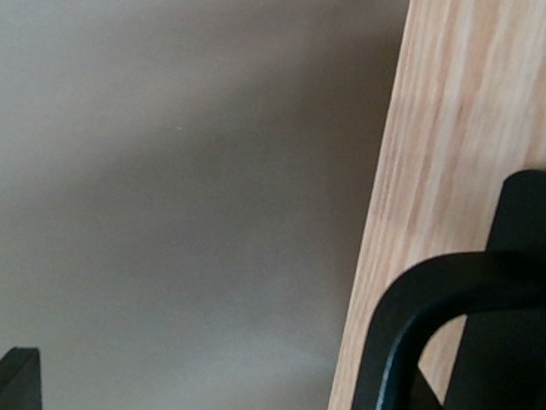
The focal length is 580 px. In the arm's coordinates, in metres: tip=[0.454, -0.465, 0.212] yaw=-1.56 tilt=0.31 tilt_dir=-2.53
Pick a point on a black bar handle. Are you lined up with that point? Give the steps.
Black bar handle: pixel (399, 354)
Going straight down, the gripper lands at: (163, 98)
Error right in the image ~ 0.040 m
Error up in the image ~ 0.020 m, ignoring height (the point only appears below the landing spot because of the viewpoint)
Image right, in the arm's axes = (cos(yaw), sin(yaw)) = (cos(-1.56), sin(-1.56)) = (0.011, -1.000)
Image up, in the arm's axes = (-sin(yaw), cos(yaw)) = (1.000, 0.011)
Move = error right * image right + error up * image up = 0.040 * (0.011, -1.000) + 0.020 * (1.000, 0.011) = (0.020, -0.040) m
Goal = tip + move = (0.454, -0.465) + (0.020, -0.040) = (0.474, -0.505) m
Distance to move = sqrt(0.020**2 + (-0.040)**2) = 0.045 m
Lined up (within 0.02 m)? 0.045 >= 0.02, so no
